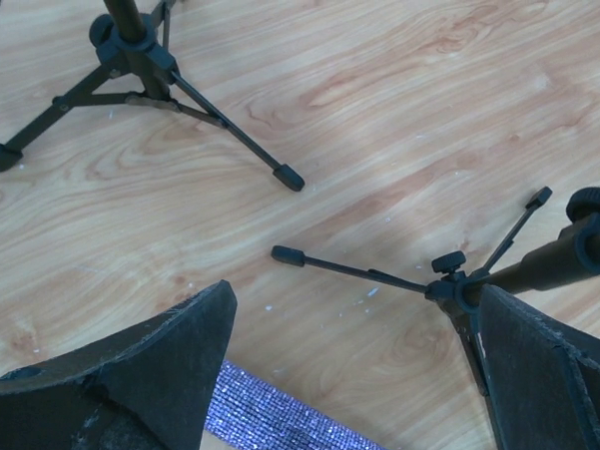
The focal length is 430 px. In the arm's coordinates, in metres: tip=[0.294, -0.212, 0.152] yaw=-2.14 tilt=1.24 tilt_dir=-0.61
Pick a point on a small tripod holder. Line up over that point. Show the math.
Small tripod holder: pixel (122, 32)
Going straight down, the gripper lands at: (324, 342)
Error right in the picture ≈ -0.121 m
Error up in the picture ≈ 0.148 m
Picture right, in the arm's axes = (cos(yaw), sin(yaw)) = (cos(-2.14), sin(-2.14)) = (-0.539, -0.842)
Picture up, in the arm's axes = (-sin(yaw), cos(yaw)) = (0.842, -0.539)
Move = error right × picture right + error up × picture up = -0.121 × (-0.539, -0.842) + 0.148 × (0.842, -0.539) = (0.190, 0.022) m
New position = tip + move = (0.294, -0.212) + (0.190, 0.022) = (0.484, -0.190) m
Distance to move = √(0.190² + 0.022²) = 0.191 m
Lined up to begin with (within 0.02 m)? 0.191 ≥ 0.02, so no
